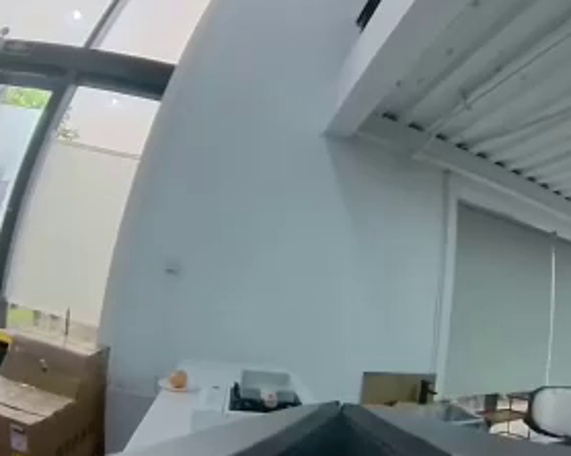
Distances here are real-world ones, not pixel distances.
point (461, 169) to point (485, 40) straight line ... 4.1ft
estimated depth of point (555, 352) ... 8.4ft
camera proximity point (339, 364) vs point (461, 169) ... point (339, 364)
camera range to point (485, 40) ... 4.5ft
